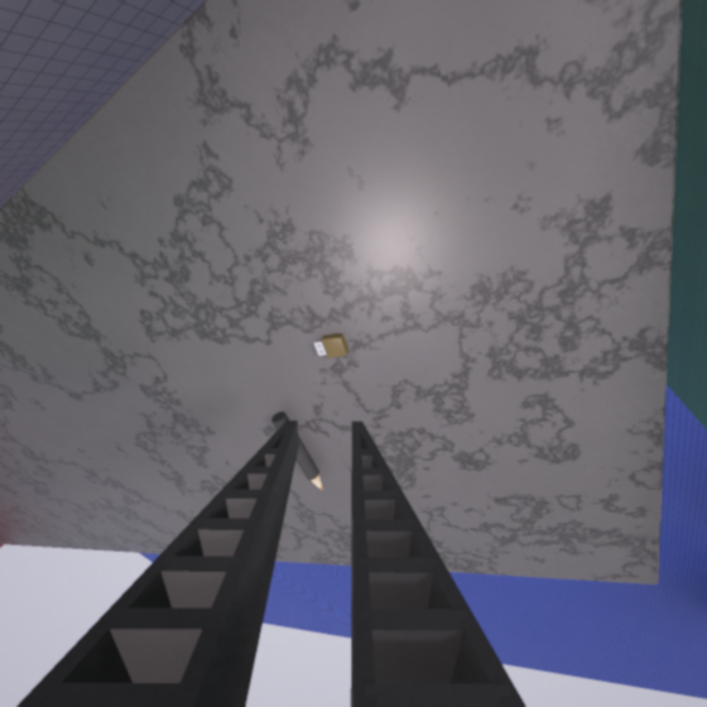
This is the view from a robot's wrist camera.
**Question:** Does the plug @ (332, 345) or the marker @ (303, 453) sit farther from the camera?
**Answer:** the marker

**Question:** The marker @ (303, 453) from the plug @ (332, 345), distance?
**Answer:** around 0.166 meters

**Question:** Is pixel (379, 49) less than 0.072 meters out from the lens? Write 1 for yes and 0 for no.
**Answer:** 0

**Question:** Estimate the distance from the camera to pixel (255, 450).
**Answer:** around 0.417 meters

**Question:** Who is nearer to the camera, pixel (665, 500) or pixel (595, 513)?
**Answer:** pixel (595, 513)

**Question:** For this image, determine the depth of pixel (20, 183).
**Answer:** around 0.622 meters

**Question:** Am I right that pixel (83, 190) is closer to the camera than pixel (392, 120), or not? Write 1 for yes and 0 for no.
**Answer:** 0

